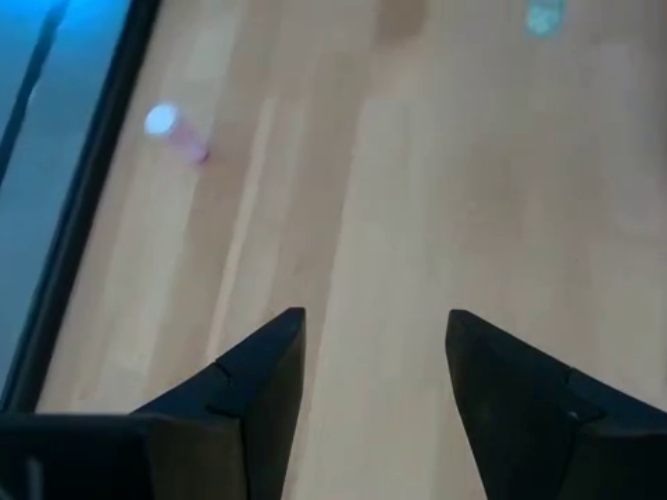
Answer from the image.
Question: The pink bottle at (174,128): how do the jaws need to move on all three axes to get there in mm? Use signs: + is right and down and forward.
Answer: -144, -27, 283

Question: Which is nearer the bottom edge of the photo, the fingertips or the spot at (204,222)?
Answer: the fingertips

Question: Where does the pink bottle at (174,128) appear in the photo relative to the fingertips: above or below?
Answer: above

